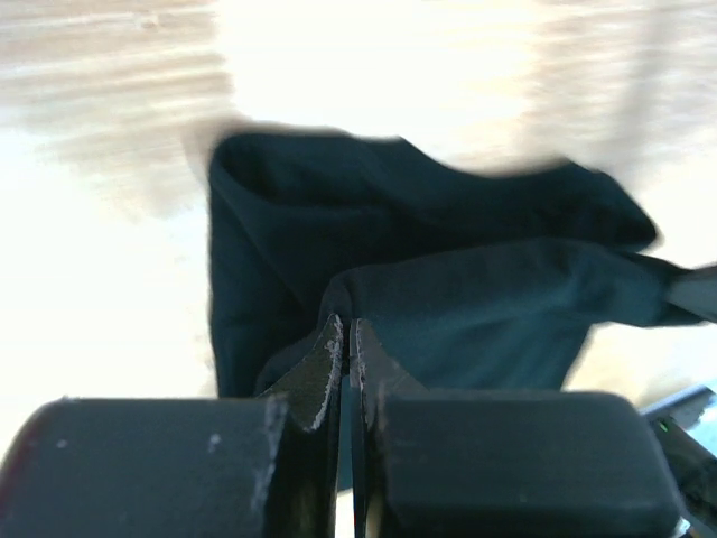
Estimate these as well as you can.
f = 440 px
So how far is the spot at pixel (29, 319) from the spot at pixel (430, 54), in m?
~0.208 m
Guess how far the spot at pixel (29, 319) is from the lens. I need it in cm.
~18.5 cm
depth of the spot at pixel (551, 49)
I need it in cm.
~21.6 cm
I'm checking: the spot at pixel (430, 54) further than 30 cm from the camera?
no
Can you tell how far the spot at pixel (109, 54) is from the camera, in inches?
~5.9 in
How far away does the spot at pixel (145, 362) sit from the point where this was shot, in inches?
~8.6 in
